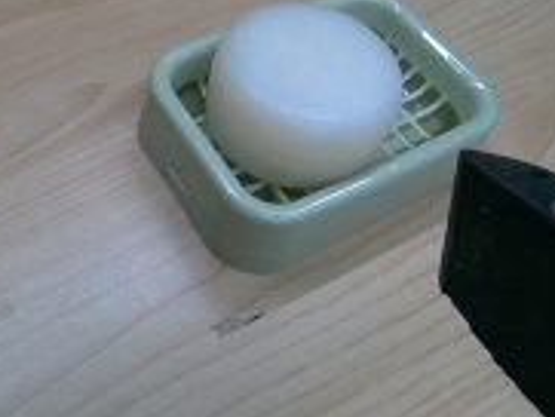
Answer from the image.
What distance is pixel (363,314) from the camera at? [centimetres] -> 24.5 cm
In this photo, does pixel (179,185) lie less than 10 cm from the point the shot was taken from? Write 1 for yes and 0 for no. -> 0
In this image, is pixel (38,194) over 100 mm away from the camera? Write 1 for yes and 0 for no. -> 1
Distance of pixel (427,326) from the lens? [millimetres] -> 249 mm
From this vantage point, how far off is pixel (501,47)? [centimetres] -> 34.0 cm
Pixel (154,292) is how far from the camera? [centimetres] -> 22.8 cm
